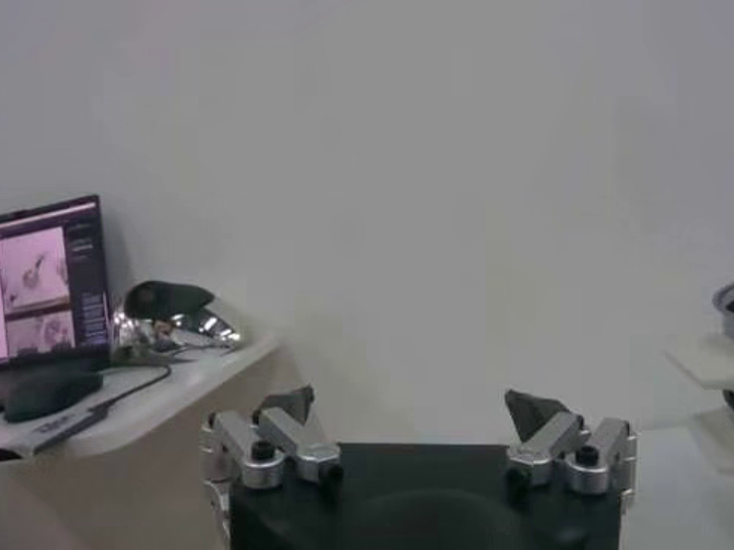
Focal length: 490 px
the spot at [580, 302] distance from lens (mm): 647
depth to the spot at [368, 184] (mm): 705
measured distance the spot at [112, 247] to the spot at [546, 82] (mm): 705
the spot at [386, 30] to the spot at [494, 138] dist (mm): 214
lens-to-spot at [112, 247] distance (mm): 816
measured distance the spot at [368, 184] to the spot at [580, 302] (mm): 335
